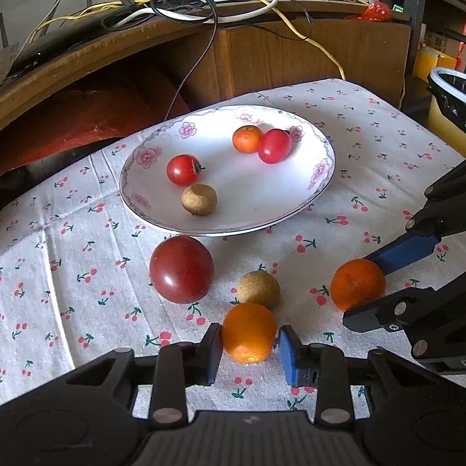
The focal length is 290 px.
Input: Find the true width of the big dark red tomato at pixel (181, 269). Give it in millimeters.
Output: 40 mm.
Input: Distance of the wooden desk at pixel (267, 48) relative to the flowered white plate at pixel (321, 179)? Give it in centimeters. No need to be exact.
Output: 24 cm.
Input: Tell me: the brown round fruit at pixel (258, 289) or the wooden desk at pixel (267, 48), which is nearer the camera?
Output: The brown round fruit.
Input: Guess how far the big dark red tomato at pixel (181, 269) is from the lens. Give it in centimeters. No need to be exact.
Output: 16 cm.
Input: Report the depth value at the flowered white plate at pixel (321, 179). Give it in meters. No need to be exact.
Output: 0.21 m.
